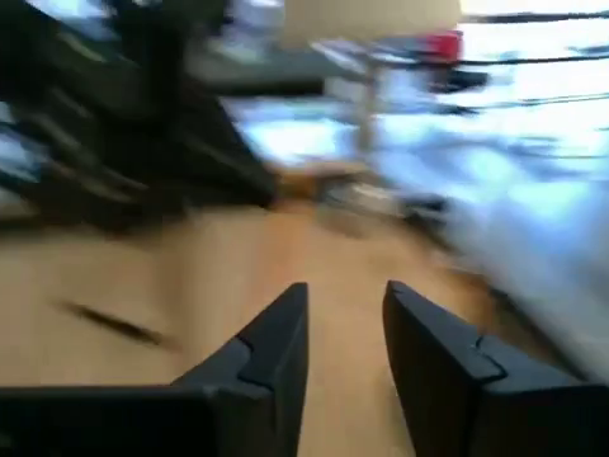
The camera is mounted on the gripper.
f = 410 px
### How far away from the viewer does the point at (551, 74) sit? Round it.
approx. 318 cm

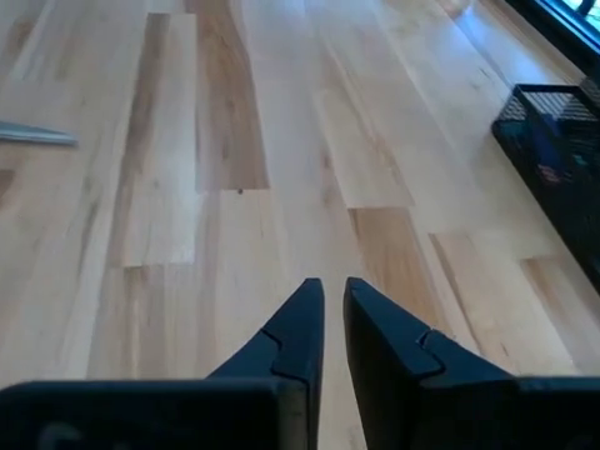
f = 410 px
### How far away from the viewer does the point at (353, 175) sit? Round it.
approx. 26 cm

